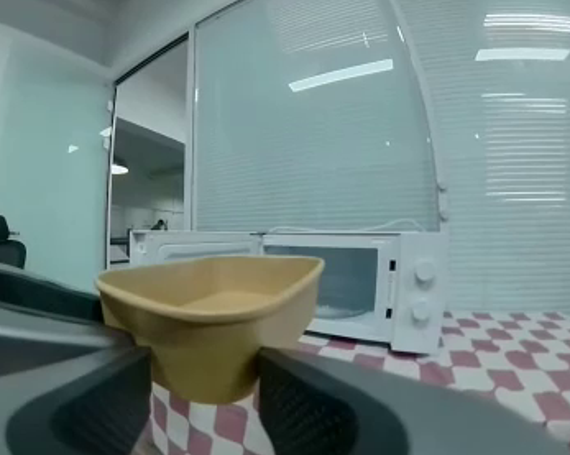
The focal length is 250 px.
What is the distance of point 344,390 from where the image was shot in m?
0.07

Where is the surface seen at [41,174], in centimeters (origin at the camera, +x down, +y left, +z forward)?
(-35.6, 149.4, 105.2)

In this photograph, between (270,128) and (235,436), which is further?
(270,128)

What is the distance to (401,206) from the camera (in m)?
0.89

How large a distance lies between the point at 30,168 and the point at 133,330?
5.779ft

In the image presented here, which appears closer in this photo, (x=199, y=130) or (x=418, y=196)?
(x=418, y=196)

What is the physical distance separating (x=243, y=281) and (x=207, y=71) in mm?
1386

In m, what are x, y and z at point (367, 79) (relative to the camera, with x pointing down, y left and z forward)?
(-0.567, -0.350, 0.932)

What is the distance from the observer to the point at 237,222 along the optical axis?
111.2 centimetres

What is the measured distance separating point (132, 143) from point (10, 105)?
926 mm

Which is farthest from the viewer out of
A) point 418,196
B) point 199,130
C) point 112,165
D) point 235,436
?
point 112,165

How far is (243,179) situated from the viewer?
110.5 cm

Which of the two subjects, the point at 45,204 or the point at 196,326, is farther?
the point at 45,204

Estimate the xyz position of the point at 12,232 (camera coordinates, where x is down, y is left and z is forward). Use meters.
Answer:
(0.027, 1.509, 0.850)

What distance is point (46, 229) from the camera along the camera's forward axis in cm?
107.9

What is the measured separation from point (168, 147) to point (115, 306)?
65.26 inches

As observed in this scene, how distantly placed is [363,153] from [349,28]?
57.2cm

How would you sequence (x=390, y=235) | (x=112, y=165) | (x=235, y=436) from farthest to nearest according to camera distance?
(x=112, y=165)
(x=390, y=235)
(x=235, y=436)

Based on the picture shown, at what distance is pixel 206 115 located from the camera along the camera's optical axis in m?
1.19

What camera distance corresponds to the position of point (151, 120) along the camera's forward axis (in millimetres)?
1552

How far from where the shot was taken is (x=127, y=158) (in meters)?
1.60

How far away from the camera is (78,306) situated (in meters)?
0.11

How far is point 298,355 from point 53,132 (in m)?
1.95
